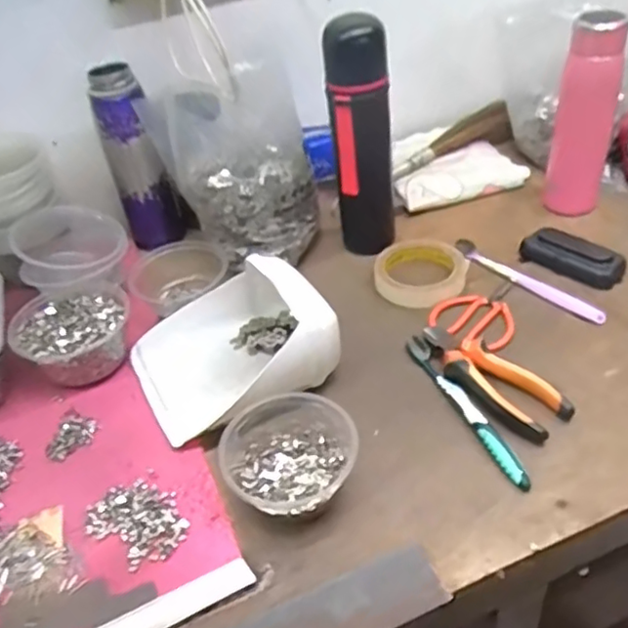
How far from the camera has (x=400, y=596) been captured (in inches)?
17.53

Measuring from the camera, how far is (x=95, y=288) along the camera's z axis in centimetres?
68.8

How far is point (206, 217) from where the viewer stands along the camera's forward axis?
695 millimetres

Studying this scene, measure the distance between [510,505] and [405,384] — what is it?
0.144 m

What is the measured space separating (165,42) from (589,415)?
24.00 inches

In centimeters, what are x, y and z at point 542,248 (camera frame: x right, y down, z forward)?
(25.2, -7.2, 70.7)

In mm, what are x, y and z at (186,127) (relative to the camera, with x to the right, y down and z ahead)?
(-139, -203, 697)

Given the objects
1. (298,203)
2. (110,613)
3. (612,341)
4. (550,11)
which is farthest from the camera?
(550,11)

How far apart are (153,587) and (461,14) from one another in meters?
0.931

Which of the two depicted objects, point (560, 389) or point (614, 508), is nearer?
point (614, 508)

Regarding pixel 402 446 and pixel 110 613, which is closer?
pixel 110 613

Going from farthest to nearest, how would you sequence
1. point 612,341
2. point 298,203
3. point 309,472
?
1. point 298,203
2. point 612,341
3. point 309,472

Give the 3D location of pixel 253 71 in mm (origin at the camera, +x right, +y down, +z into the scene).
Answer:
(-63, -251, 663)

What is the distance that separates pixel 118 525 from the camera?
0.500 meters

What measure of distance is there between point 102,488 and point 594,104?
62.9 cm

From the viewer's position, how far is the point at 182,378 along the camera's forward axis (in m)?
0.610

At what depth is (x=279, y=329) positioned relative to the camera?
25.07 inches

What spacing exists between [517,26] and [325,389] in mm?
528

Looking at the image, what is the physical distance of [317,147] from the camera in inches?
32.19

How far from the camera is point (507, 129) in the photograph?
0.894 metres

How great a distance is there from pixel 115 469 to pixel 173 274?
0.830 feet

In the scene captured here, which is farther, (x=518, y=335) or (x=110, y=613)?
(x=518, y=335)

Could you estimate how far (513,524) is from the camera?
48.1 centimetres
